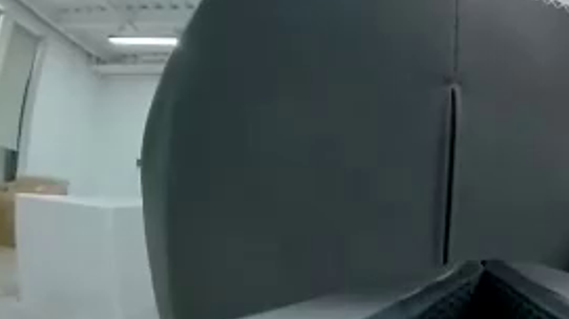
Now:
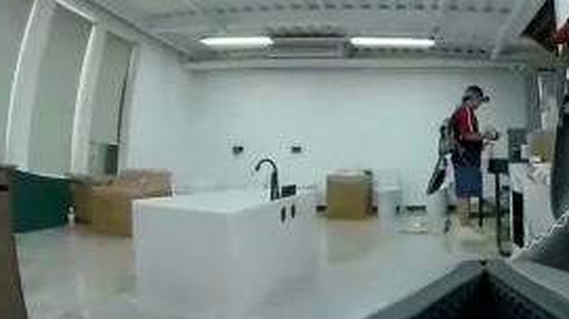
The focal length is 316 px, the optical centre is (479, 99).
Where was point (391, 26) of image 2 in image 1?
hidden
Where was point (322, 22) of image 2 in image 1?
hidden
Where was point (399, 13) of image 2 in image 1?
hidden
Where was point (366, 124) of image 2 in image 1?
hidden
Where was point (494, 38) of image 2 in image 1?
hidden
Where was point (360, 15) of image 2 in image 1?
hidden
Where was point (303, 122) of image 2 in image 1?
hidden
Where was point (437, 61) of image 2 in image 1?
hidden
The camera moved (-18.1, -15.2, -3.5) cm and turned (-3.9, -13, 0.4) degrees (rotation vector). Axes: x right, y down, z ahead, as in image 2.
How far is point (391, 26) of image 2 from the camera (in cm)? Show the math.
In image 1: hidden, so can't triangulate
Depth ≈ 433.2 cm
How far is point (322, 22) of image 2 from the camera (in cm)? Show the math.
In image 1: hidden, so can't triangulate
Depth ≈ 401.9 cm
